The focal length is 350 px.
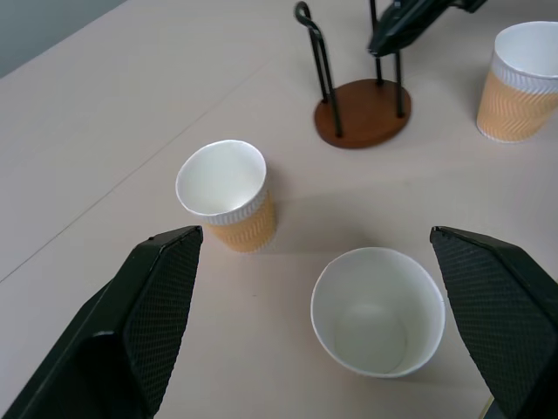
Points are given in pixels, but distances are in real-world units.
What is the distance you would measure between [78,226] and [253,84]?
28.2 centimetres

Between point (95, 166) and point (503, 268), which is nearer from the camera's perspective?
point (503, 268)

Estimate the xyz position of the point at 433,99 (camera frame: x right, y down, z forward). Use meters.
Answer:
(0.171, -0.124, 0.378)

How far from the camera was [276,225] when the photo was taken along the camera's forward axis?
0.340 meters

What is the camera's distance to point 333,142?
14.65 inches

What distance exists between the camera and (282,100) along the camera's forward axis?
431 mm

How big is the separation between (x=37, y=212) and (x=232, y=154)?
29.9 centimetres

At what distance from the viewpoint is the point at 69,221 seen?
406 mm

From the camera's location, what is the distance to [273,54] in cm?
48.6

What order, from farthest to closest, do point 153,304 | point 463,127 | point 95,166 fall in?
1. point 95,166
2. point 463,127
3. point 153,304

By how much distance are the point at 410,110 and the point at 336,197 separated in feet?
0.433

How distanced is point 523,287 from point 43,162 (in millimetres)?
564

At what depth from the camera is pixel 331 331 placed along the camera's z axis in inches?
9.92

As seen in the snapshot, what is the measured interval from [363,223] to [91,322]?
28.5 centimetres

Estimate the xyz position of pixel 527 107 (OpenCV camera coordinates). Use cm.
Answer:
(21.1, -8.8, 28.9)

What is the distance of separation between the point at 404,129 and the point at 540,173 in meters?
0.130

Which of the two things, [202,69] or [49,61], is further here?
[49,61]

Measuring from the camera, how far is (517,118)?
30.3 centimetres

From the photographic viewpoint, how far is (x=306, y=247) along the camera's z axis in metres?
0.322

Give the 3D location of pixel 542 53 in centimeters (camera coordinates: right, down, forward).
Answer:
(22.3, -13.4, 28.7)

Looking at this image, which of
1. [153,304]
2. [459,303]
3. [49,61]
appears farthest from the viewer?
[49,61]

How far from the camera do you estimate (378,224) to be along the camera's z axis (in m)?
0.317
